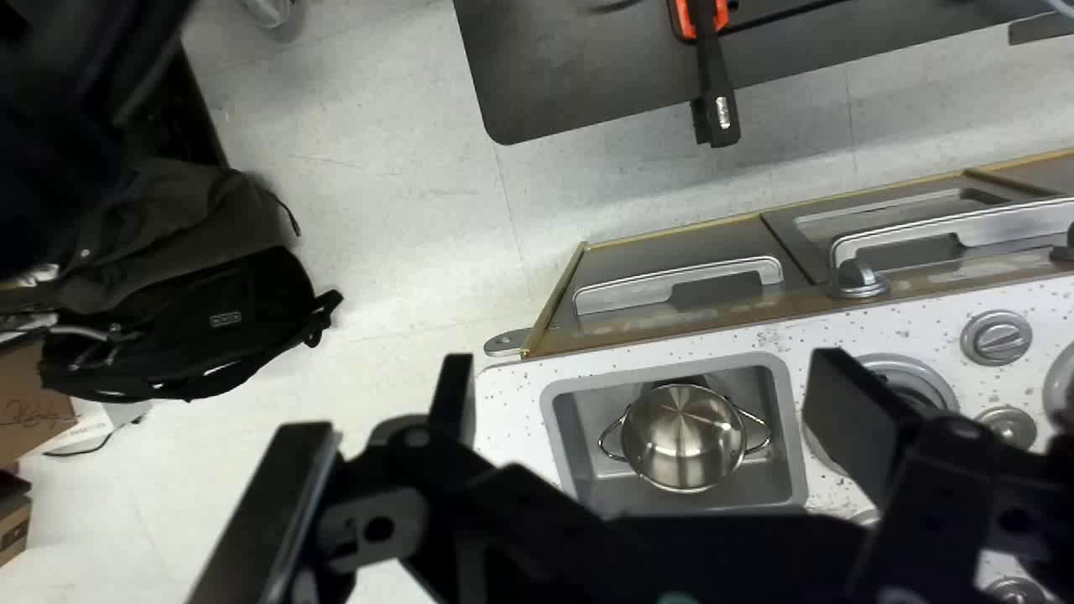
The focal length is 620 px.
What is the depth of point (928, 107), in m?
1.027
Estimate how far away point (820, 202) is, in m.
1.077
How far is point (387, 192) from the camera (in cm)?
129.5
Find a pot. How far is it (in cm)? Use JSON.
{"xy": [684, 438], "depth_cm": 71.3}
